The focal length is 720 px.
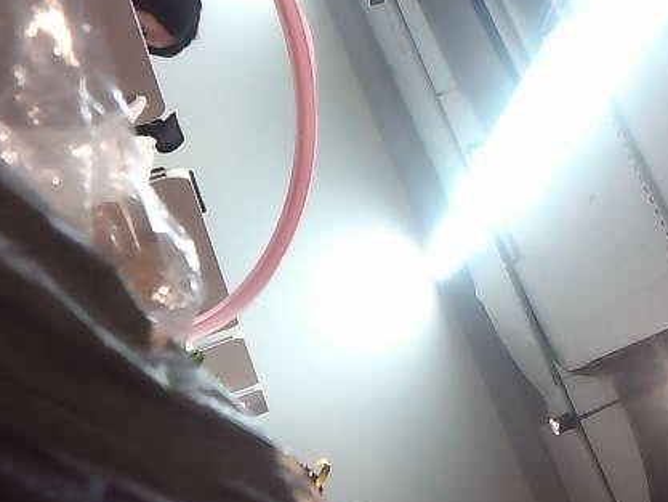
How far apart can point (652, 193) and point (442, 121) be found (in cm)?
219.2

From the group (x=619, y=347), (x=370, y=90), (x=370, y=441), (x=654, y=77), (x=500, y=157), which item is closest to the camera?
(x=654, y=77)

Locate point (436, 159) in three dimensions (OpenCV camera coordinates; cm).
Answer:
(75.0, -67.1, 527.4)

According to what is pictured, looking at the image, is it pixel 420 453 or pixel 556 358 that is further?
pixel 420 453

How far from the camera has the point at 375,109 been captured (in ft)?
18.287

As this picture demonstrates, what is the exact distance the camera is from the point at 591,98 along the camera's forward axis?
296.7 cm

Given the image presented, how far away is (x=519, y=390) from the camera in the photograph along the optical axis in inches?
201.24

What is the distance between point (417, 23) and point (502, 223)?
5.340 ft

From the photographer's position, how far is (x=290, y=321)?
497.4 centimetres

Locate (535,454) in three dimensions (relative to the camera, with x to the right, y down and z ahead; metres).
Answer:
(1.415, 1.432, 5.011)

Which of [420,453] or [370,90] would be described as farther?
[370,90]

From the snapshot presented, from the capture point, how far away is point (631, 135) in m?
2.814

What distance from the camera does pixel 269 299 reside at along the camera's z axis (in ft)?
16.393

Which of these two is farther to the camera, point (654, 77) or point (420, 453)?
point (420, 453)

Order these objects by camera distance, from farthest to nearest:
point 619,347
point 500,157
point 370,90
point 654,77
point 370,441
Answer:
point 370,90 > point 370,441 > point 500,157 > point 619,347 > point 654,77

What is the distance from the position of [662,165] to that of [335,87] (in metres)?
3.263

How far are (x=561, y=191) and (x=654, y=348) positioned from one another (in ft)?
3.726

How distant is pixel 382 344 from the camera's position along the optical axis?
16.516 feet

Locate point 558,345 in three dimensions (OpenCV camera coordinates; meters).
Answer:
(1.326, 0.562, 4.202)

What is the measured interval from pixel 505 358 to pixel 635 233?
2.286 metres

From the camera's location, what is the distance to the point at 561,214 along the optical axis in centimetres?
357.6

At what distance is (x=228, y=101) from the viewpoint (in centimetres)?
533.4

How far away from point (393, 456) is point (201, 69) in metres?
3.039
